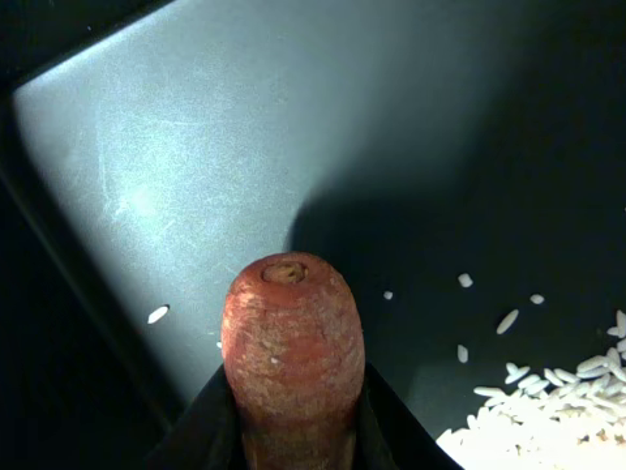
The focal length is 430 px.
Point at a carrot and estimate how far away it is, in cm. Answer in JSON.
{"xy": [292, 337], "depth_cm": 6.8}
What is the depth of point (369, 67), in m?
0.08
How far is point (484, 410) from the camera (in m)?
0.11
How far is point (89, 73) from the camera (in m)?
0.09
